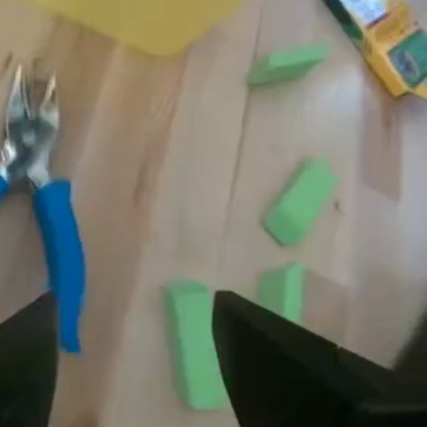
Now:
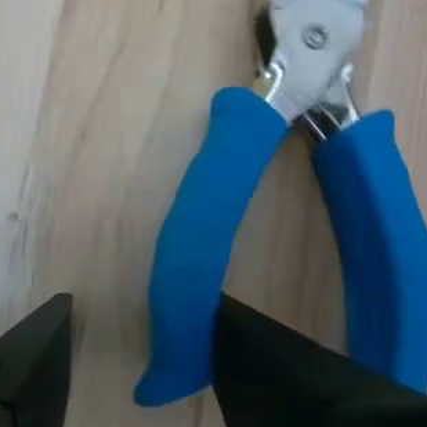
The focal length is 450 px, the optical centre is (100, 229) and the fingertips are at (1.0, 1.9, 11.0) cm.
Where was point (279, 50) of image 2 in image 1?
[7, 144]
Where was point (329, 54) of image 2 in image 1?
[39, 155]
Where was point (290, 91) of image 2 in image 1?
[13, 166]
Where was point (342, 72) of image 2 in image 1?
[43, 160]
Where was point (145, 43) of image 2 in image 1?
out of view
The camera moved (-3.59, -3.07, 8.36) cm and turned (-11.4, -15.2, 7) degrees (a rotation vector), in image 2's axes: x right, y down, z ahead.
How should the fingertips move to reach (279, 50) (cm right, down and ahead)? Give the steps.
Same point in image 1: (7, 144)
Lens distortion: small
Corrected for the turn = (7, 144) rotated by (11.4, 15.2, -7) degrees = (110, 55)
Disparity in x = 110 - 279 = -169 px
Pixels from centre = 110 - 100 = 10 px
Depth = (focal length × move right - pixels from centre × move ahead) / disparity = (450 × (-3.59) - 10 × 8.36) / (-169) = (-1615.5 - 83.6) / (-169) = -1699.1 / (-169) = 10.1 cm
Right of the camera = (x - centre x) × depth / focal length = (279 - 100) × 10.1 / 450 = 4.0 cm
Down from the camera = (y - centre y) × depth / focal length = (50 - 229) × 10.1 / 450 = -4.0 cm
From the fingertips = (right, down, depth) - fingertips = (4.0, -4.0, 10.1) - (1.0, 1.9, 11.0) = (3.0, -5.9, -0.9) cm
Between the fingers? no
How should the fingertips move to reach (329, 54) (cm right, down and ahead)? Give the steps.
Same point in image 1: (39, 155)
Lens distortion: small
Corrected for the turn = (39, 155) rotated by (11.4, 15.2, -7) degrees = (144, 60)
Disparity in x = 144 - 329 = -185 px
Pixels from centre = 144 - 100 = 44 px
Depth = (focal length × move right - pixels from centre × move ahead) / disparity = (450 × (-3.59) - 44 × 8.36) / (-185) = (-1615.5 - 367.84) / (-185) = -1983.34 / (-185) = 10.7 cm
Right of the camera = (x - centre x) × depth / focal length = (329 - 100) × 10.7 / 450 = 5.4 cm
Down from the camera = (y - centre y) × depth / focal length = (54 - 229) × 10.7 / 450 = -4.2 cm
From the fingertips = (right, down, depth) - fingertips = (5.4, -4.2, 10.7) - (1.0, 1.9, 11.0) = (4.4, -6.1, -0.3) cm
Between the fingers? no
